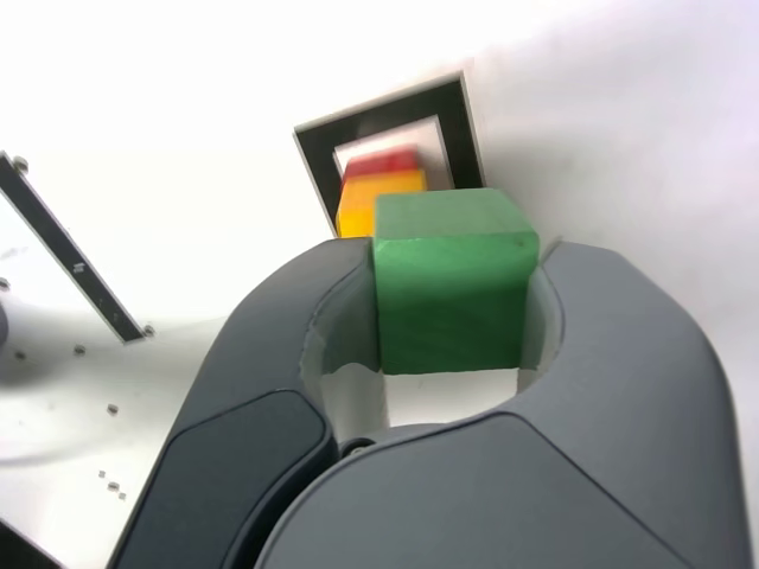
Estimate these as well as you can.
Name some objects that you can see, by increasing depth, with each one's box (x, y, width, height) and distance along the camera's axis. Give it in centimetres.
- orange cube: [337, 170, 89, 67], 20.3 cm
- black square frame: [295, 75, 188, 153], 25.1 cm
- red cube: [343, 147, 77, 33], 25.8 cm

